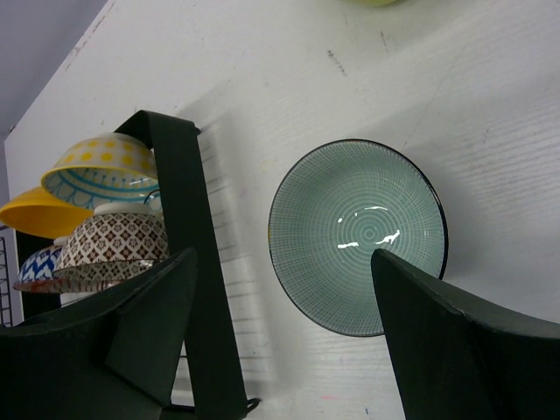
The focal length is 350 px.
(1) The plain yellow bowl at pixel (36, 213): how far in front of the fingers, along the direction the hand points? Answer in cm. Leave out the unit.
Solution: 16.8
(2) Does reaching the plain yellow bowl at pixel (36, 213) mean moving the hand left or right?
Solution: left
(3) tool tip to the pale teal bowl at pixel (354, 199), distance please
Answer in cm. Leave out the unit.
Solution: 10.8
